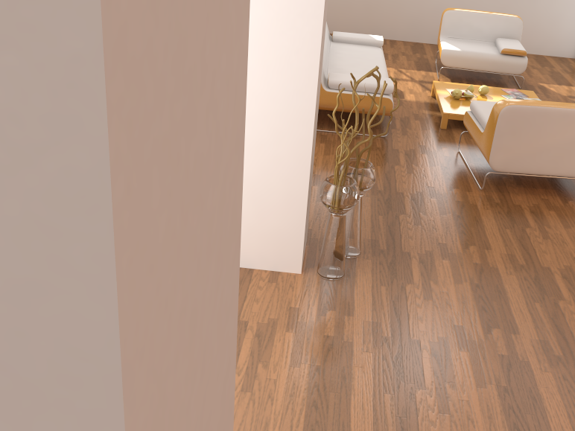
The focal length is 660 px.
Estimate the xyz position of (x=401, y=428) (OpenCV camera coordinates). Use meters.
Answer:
(0.44, 0.82, 2.56)

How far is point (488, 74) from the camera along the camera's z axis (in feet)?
24.4

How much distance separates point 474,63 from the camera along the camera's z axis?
6.88 metres

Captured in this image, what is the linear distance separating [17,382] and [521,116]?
4.24 m

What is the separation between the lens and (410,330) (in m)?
3.11

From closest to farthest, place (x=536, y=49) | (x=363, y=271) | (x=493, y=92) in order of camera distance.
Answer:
(x=363, y=271)
(x=493, y=92)
(x=536, y=49)

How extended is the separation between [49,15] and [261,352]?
2.66 metres

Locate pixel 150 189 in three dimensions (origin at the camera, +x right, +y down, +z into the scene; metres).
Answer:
(-0.10, -0.02, 0.48)

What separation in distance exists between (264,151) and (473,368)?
1388mm

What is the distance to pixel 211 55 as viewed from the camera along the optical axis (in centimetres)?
63

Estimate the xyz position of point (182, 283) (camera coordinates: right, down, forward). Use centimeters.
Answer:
(-10, 6, 62)

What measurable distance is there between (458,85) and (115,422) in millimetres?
6313

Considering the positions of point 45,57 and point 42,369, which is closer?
point 45,57

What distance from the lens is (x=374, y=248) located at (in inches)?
148

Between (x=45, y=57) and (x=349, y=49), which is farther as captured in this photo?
(x=349, y=49)

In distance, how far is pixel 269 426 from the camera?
2536 millimetres

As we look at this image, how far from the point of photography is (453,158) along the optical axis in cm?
508

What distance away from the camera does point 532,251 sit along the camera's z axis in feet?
12.6

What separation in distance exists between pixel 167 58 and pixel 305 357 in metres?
2.53

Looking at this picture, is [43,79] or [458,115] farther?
[458,115]

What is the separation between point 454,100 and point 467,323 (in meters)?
3.24

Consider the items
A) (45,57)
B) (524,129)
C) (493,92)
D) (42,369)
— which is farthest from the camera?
(493,92)

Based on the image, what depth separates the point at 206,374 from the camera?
81 centimetres
